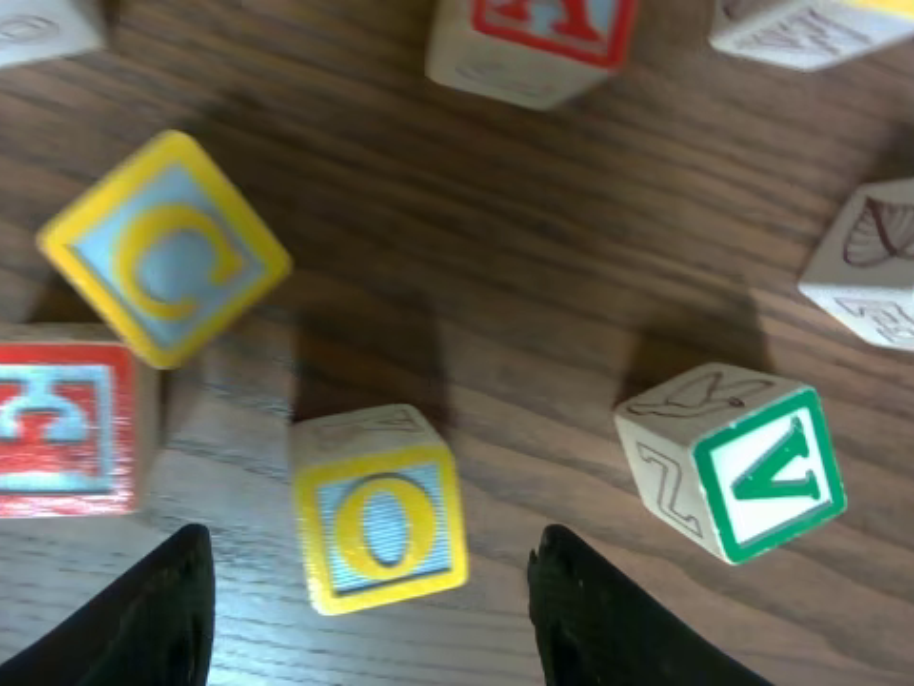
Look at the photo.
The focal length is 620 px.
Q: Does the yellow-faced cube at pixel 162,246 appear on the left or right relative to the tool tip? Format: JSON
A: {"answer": "left"}
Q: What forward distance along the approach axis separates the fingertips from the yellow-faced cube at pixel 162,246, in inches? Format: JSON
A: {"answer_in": 1.1}
